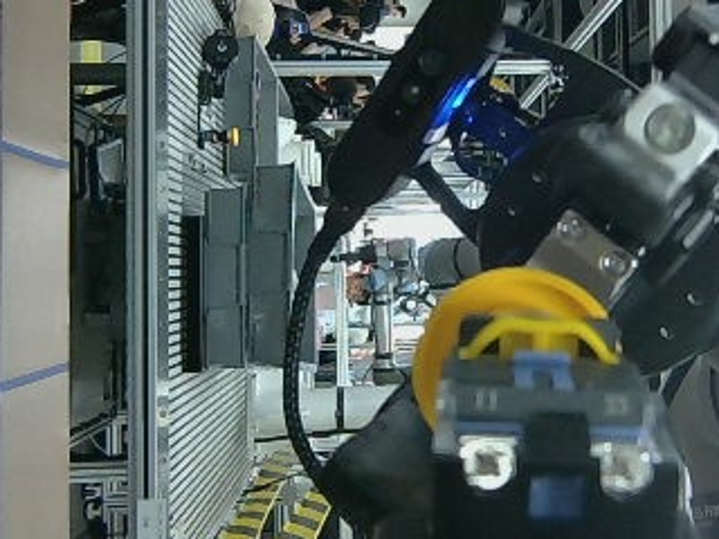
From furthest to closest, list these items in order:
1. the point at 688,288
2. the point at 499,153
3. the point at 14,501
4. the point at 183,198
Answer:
the point at 183,198, the point at 14,501, the point at 499,153, the point at 688,288

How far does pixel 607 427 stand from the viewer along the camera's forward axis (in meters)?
0.133

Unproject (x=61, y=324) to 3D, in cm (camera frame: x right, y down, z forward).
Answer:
(-34.4, 6.2, 125.2)

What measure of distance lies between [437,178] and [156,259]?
1.576 metres

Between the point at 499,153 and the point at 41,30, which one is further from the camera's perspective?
the point at 41,30

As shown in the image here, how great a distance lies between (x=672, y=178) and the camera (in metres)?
0.241

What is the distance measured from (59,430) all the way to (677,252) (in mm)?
1083

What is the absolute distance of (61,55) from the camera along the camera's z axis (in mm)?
1247

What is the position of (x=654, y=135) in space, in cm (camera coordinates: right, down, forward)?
(7.0, -3.2, 24.1)

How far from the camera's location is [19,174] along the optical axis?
1109 millimetres

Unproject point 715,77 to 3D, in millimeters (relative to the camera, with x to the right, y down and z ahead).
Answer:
(81, -44, 231)

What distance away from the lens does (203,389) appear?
2221 mm

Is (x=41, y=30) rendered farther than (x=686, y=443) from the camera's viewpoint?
Yes

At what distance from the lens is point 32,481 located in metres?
1.156

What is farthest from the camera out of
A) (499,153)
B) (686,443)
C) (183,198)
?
(183,198)

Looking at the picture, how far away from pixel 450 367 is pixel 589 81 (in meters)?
0.165

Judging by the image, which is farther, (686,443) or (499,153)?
(686,443)

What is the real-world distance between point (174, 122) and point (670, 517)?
1878mm

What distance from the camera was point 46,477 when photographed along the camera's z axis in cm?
119.9

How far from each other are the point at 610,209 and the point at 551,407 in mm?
120

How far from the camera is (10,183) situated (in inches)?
42.47

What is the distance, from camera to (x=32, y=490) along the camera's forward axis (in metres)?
1.157

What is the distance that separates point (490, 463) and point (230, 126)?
2.324 meters
